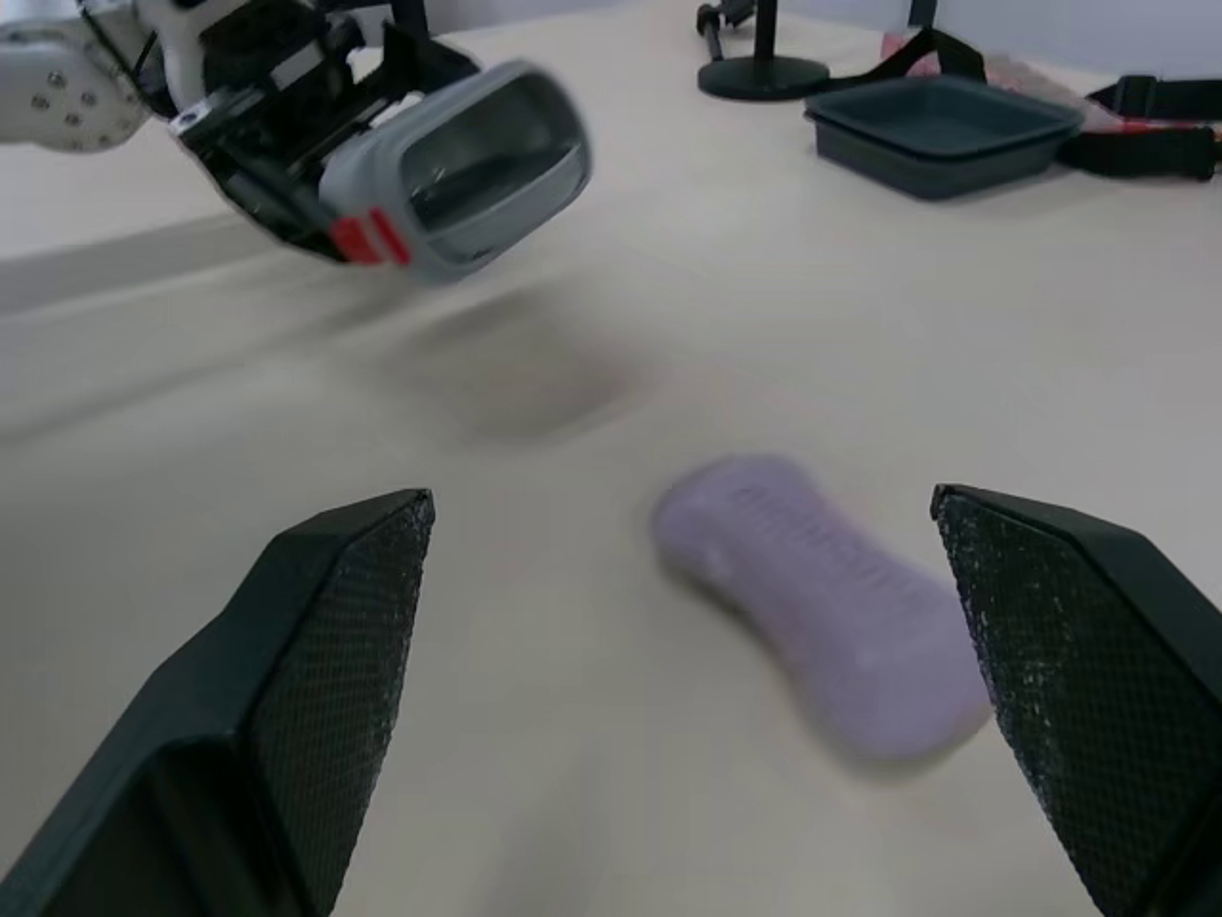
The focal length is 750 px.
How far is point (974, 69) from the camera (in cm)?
50.1
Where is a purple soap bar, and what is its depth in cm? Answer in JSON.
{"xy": [871, 640], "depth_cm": 17.2}
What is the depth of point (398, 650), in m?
0.087
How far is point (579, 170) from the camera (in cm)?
23.6
